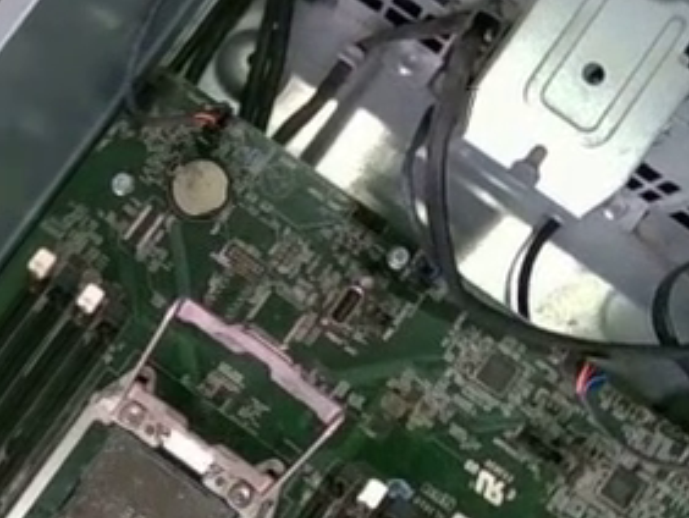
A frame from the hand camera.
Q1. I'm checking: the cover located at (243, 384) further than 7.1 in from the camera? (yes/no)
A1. Yes

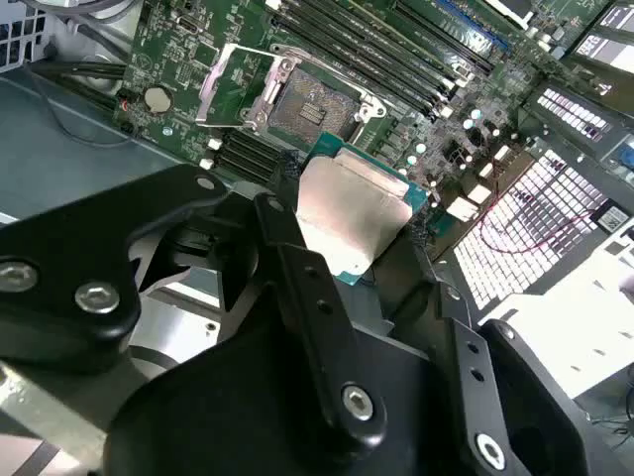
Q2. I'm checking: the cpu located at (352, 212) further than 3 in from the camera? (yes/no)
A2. Yes

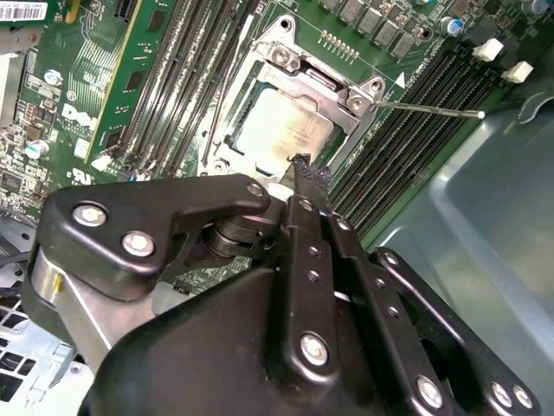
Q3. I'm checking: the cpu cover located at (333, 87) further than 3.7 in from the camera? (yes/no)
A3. Yes

